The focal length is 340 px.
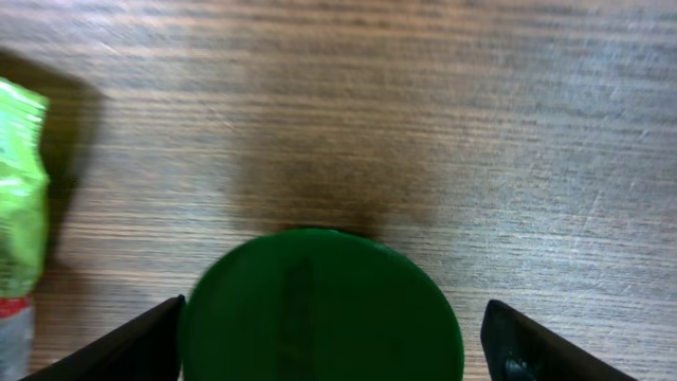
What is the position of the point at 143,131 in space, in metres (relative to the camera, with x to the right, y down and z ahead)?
(-0.054, -0.016, 0.097)

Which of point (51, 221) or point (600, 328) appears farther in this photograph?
point (600, 328)

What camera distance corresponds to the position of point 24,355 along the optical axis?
0.13 m

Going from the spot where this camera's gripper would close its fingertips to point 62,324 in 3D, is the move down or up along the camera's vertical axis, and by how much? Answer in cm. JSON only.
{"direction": "down", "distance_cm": 1.9}

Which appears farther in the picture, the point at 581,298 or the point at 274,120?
the point at 581,298

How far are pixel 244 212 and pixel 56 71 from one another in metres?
0.06

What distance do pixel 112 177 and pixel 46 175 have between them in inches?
0.62

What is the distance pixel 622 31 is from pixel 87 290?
0.18 meters

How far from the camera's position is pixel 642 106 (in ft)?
0.30

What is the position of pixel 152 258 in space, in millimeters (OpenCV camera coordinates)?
(-64, 24, 119)

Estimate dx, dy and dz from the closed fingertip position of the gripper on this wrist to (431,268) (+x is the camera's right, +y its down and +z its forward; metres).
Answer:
(0.034, -0.007, 0.025)

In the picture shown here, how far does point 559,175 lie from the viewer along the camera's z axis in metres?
0.10

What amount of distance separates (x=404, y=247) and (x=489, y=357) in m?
0.04

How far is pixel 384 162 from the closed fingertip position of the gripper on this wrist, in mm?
46

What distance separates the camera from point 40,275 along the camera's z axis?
0.12 meters

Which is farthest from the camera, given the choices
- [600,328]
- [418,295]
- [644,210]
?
[600,328]

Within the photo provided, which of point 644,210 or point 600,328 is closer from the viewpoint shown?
point 644,210

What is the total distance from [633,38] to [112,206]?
15.3 cm

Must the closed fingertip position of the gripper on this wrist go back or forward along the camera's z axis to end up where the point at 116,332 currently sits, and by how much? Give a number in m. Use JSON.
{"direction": "back", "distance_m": 0.024}

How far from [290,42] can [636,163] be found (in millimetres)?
105

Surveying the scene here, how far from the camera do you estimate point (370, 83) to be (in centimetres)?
9.0

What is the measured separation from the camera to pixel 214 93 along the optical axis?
9.1 centimetres

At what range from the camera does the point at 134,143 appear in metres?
0.10

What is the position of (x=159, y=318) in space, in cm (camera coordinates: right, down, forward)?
(-4.1, 3.0, 8.0)

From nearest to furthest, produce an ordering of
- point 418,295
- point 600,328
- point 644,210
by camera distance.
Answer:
point 418,295, point 644,210, point 600,328

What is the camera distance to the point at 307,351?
8.4 centimetres

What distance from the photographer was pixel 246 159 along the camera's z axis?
100 millimetres
